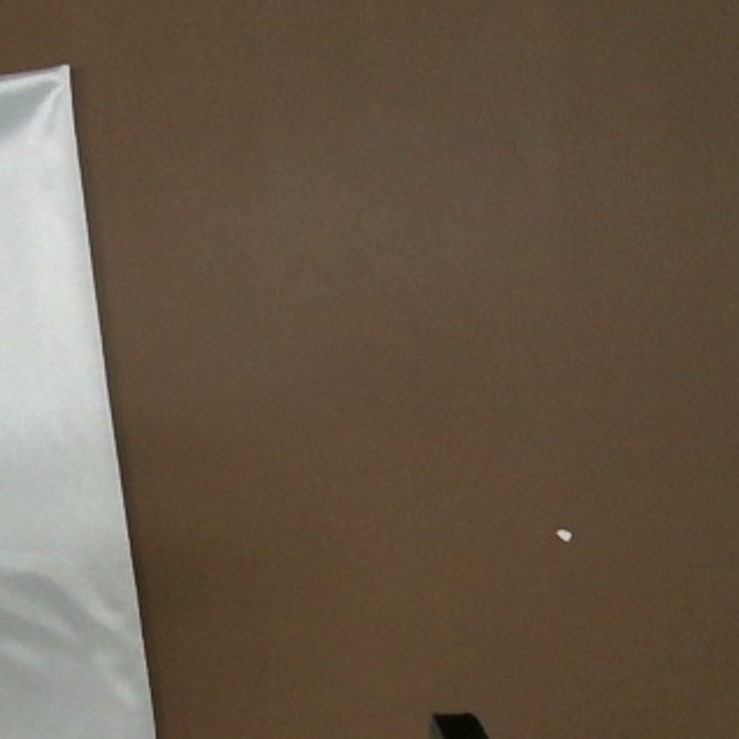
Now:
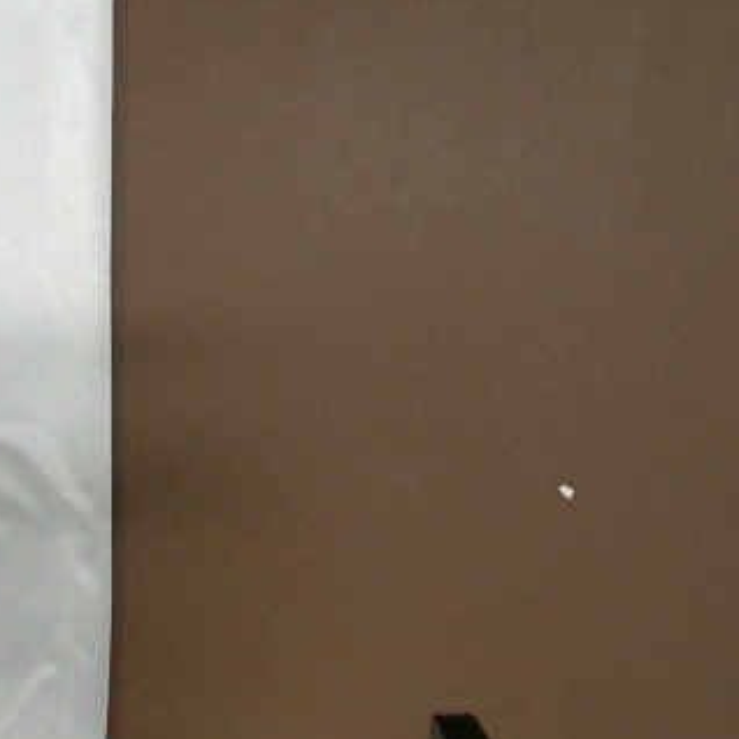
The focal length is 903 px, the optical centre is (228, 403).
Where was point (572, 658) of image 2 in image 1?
[600, 693]
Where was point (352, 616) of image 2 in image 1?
[385, 688]
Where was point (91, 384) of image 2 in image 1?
[105, 505]
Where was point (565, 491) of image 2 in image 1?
[563, 535]
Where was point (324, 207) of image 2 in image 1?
[297, 309]
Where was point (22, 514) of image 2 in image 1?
[55, 641]
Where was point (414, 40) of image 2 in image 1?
[353, 150]
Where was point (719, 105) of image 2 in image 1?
[631, 167]
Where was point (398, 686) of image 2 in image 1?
out of view
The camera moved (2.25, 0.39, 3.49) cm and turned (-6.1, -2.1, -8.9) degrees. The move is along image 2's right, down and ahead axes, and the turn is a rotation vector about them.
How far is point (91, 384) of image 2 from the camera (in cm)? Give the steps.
In image 1: (105, 505)
Lens distortion: small
Corrected for the turn = (105, 505) rotated by (6.1, 2.1, 8.9) degrees = (132, 391)
Disparity in x = 132 - 91 = 41 px
Pixels from centre = 132 - 228 = -96 px
Depth = (focal length * move right - pixels from centre * move ahead) / disparity = (903 * 2.25 - (-96) * 3.49) / 41 = (2031.75 - (-335.04)) / 41 = 2366.79 / 41 = 57.7 cm
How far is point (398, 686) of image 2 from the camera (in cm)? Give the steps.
In image 1: out of view, so can't triangulate
Estimated depth: about 62.3 cm
